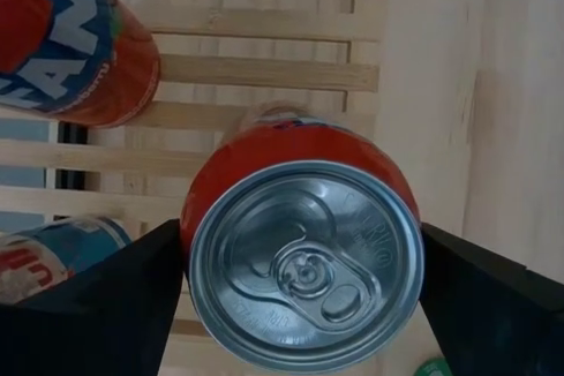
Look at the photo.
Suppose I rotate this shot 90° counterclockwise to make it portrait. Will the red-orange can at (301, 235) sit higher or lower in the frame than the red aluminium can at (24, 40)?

Higher

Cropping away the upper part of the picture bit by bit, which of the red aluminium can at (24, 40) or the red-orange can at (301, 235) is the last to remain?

The red-orange can

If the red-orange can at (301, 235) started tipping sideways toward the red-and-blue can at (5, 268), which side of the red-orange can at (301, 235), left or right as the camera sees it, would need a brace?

Left

